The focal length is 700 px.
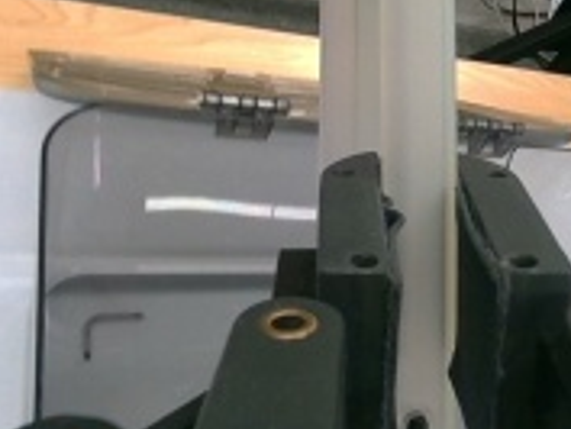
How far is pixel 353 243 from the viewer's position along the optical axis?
8.3 cm

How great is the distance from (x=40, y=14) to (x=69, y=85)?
9.4 centimetres

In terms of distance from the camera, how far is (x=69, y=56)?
0.373 meters

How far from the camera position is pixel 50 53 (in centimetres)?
36.8

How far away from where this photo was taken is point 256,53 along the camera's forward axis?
433 mm

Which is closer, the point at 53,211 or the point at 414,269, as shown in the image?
the point at 414,269

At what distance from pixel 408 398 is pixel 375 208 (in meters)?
0.025

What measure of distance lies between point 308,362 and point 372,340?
0.047 ft

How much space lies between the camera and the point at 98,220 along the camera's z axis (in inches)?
12.18

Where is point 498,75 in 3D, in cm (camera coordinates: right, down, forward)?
(16.1, -10.5, 51.2)

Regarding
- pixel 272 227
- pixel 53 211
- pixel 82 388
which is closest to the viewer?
pixel 82 388

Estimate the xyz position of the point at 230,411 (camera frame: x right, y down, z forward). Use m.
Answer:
(-0.004, 0.017, 0.061)

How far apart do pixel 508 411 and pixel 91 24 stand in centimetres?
37.7

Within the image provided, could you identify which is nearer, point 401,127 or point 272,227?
point 401,127

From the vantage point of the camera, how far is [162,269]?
0.304m

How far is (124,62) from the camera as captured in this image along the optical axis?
0.384 m

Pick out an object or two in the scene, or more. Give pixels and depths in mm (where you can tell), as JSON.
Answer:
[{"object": "panel", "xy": [391, 79]}, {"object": "open box", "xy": [143, 256], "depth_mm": 305}]

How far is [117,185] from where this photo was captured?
32.3 cm
